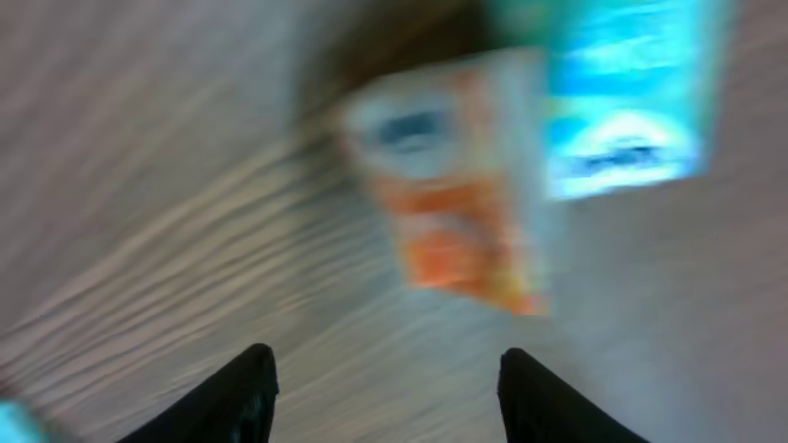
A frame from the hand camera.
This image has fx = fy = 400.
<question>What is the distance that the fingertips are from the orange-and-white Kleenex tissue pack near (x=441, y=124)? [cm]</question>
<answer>6</answer>
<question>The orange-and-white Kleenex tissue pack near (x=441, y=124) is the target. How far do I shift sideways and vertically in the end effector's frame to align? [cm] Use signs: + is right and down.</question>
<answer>1, -5</answer>
